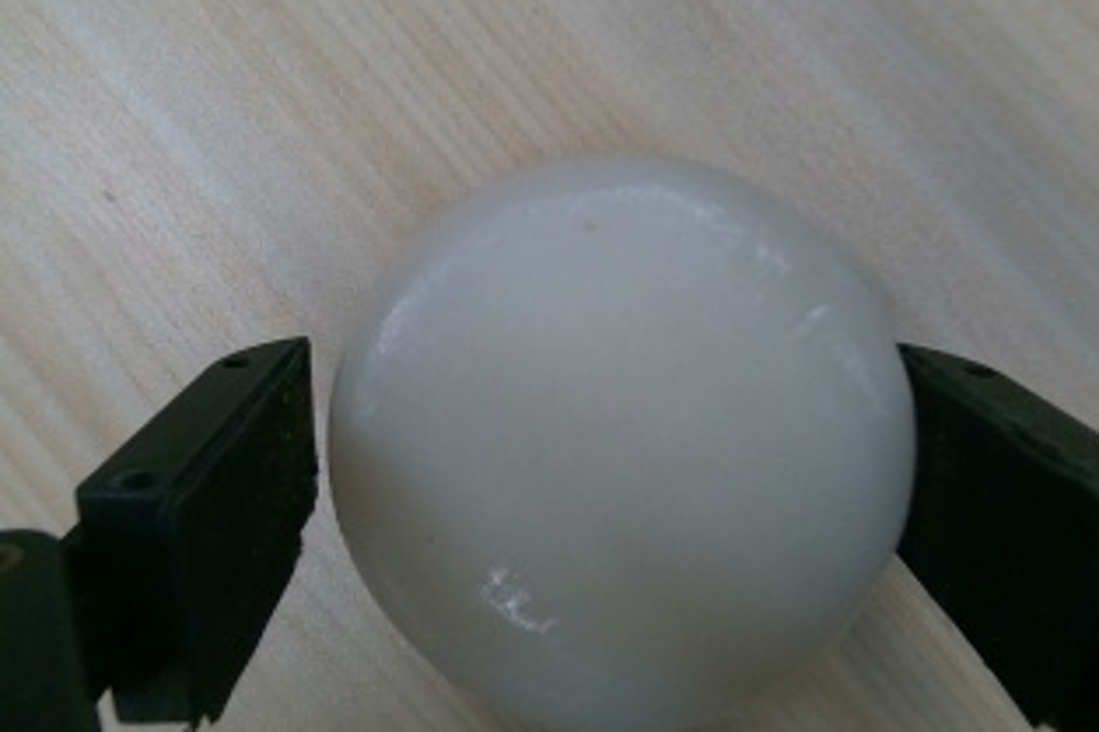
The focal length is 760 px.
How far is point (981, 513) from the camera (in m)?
0.08
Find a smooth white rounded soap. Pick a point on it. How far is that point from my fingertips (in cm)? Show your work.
Where the fingertips would meet: pixel (576, 369), depth ~ 11.2 cm
Smooth white rounded soap: pixel (624, 429), depth ~ 6.9 cm
Forward = object depth - fingertip depth = 6.9 - 11.2 = -4.3 cm
Right of the fingertips ~ 0.1 cm
Down from the fingertips ~ 0.3 cm
Total distance = sqrt(forward**2 + right**2 + down**2) = sqrt((-4.3)**2 + 0.1**2 + 0.3**2) = 4.3 cm
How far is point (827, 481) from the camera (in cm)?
7.0
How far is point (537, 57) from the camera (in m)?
0.11
